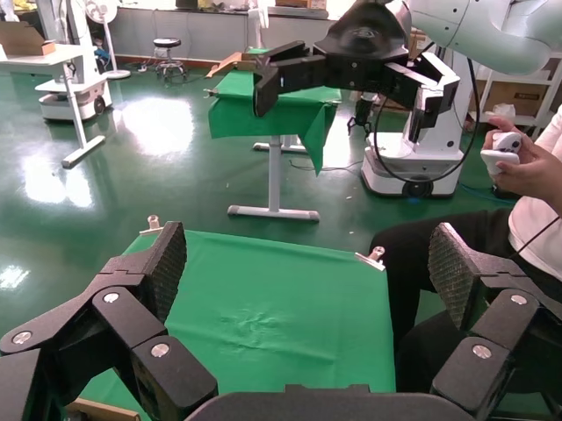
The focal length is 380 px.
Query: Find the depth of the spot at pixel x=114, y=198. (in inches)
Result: 90.5 inches
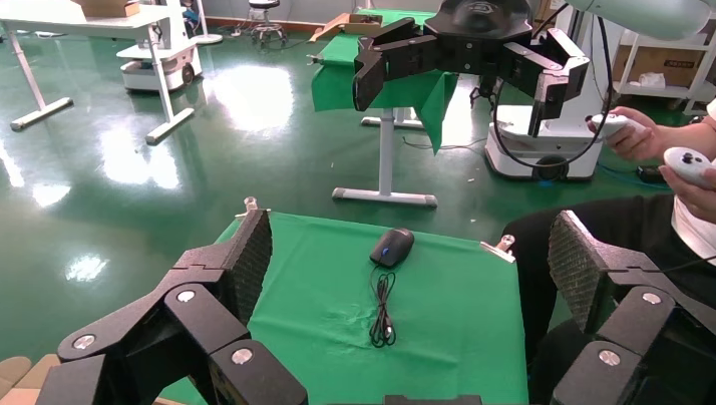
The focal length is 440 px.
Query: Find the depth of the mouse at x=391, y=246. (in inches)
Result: 32.1 inches
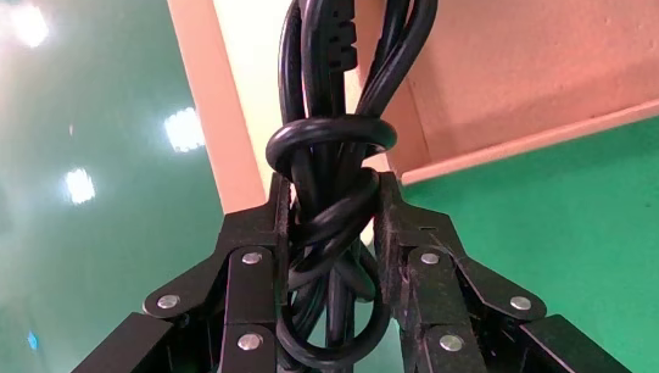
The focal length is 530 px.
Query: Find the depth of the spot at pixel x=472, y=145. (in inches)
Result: 15.1 inches
